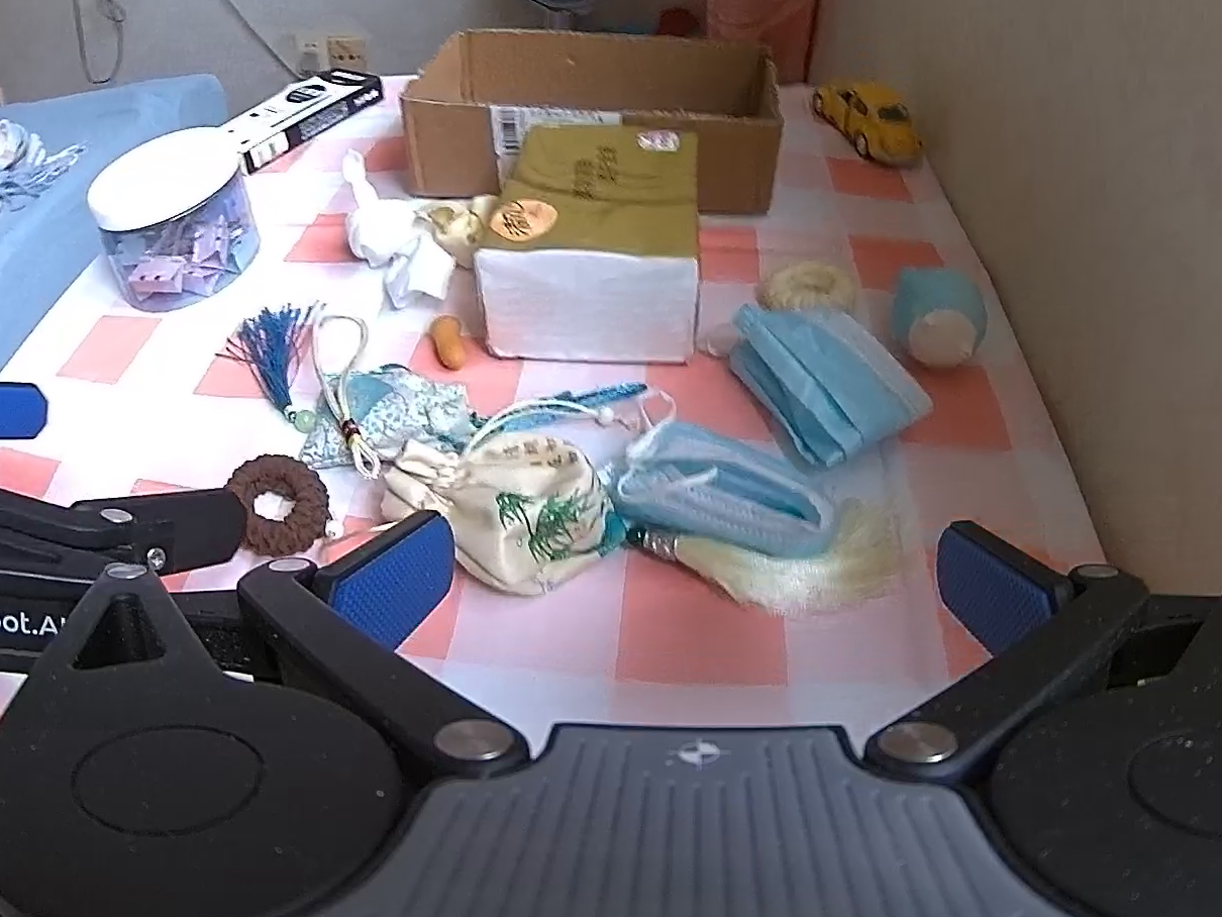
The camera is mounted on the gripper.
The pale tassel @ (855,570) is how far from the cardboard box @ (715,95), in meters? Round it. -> 0.38 m.
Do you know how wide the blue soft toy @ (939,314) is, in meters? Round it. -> 0.05 m.
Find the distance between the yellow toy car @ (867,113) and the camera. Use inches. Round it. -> 21 in.
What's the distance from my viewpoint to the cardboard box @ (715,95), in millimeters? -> 531 mm.
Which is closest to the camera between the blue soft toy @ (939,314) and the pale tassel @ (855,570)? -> The pale tassel.
